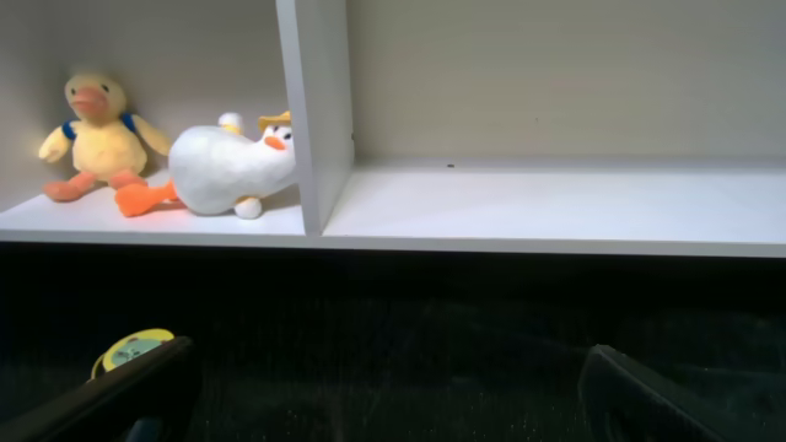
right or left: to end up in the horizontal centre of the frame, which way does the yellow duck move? right
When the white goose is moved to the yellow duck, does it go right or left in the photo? left
